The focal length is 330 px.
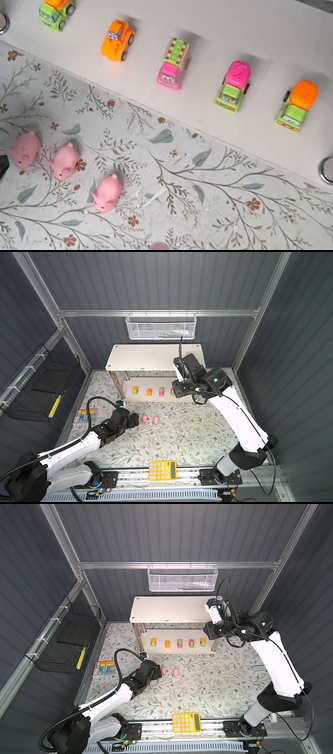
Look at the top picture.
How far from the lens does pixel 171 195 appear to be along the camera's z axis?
44.7 cm

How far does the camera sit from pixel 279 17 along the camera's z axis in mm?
426

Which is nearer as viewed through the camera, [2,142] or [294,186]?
[294,186]

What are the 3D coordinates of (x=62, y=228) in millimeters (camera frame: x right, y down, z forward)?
(-141, 132, 448)

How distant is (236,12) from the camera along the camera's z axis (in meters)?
0.433

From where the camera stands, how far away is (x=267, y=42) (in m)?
0.419

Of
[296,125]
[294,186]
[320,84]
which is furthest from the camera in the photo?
[294,186]

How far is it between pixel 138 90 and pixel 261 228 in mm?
231

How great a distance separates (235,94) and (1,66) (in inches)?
14.26

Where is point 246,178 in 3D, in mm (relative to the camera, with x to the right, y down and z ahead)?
(108, 69, 445)

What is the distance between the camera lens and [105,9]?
44.9cm

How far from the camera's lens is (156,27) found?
43.7 cm

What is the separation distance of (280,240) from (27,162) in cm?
35.4

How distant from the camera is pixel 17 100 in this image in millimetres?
499

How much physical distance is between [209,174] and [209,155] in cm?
2.4

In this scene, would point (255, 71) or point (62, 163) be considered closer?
point (255, 71)

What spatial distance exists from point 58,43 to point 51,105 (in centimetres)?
9.3

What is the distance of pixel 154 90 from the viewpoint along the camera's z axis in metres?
0.416

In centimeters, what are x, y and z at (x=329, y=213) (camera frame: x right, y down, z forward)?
(21.3, 10.8, 42.5)

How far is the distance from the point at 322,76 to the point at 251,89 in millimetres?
88

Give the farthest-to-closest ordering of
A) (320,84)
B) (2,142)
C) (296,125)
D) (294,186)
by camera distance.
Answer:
1. (2,142)
2. (294,186)
3. (320,84)
4. (296,125)

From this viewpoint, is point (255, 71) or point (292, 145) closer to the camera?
point (292, 145)

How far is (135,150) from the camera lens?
0.467 metres
